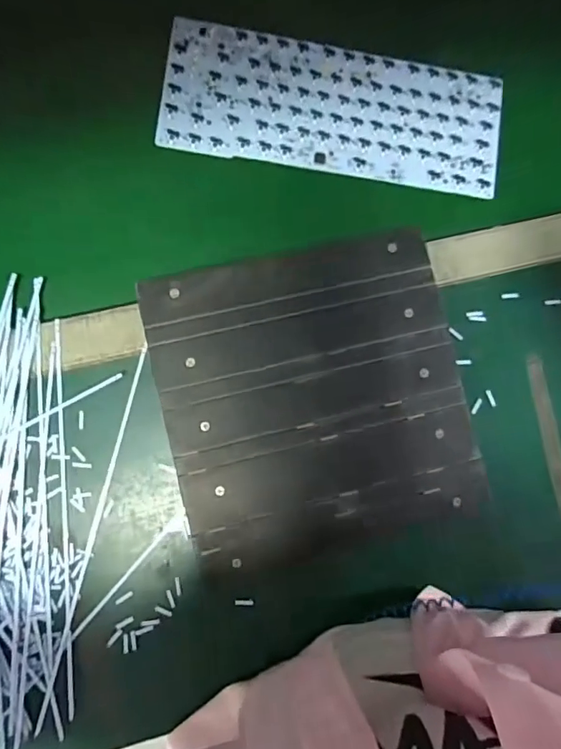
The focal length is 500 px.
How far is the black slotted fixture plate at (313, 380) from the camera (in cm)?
42.1
